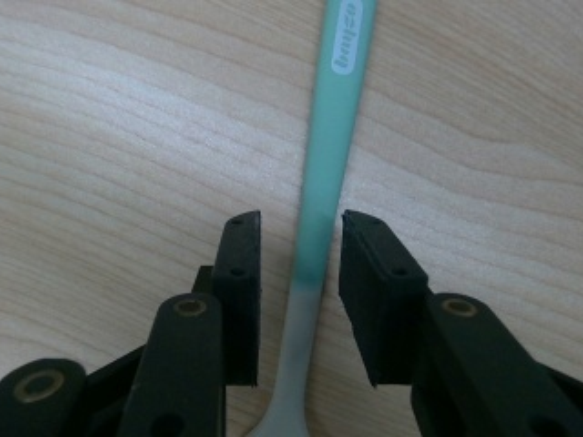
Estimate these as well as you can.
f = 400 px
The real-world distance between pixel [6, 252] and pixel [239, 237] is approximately 85 mm.
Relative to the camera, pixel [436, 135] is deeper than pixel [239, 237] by 43 mm.
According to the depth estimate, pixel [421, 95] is 129 mm from the camera.
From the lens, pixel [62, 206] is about 120 mm away.
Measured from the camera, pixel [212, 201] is 123 mm away.
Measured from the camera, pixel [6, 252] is 118 mm away.
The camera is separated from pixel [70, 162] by 121 mm.
